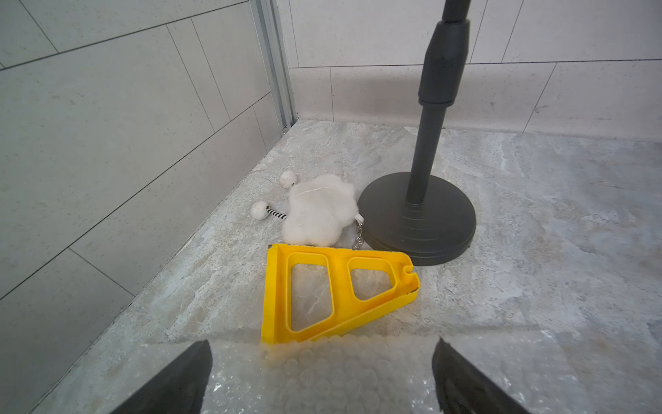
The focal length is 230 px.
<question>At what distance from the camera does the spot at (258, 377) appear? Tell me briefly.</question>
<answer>Close to 15.4 cm.</answer>
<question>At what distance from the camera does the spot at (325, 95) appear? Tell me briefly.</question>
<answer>Close to 44.1 cm.</answer>
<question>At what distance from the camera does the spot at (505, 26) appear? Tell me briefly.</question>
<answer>Close to 32.0 cm.</answer>
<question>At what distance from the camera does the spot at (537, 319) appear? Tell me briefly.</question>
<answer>Close to 16.2 cm.</answer>
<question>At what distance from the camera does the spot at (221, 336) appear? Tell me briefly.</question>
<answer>Close to 18.5 cm.</answer>
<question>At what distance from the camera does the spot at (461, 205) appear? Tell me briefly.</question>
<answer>Close to 21.9 cm.</answer>
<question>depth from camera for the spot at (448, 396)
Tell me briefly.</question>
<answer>Looks like 8.2 cm.</answer>
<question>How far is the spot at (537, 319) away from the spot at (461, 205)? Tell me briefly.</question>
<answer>9.7 cm or so.</answer>
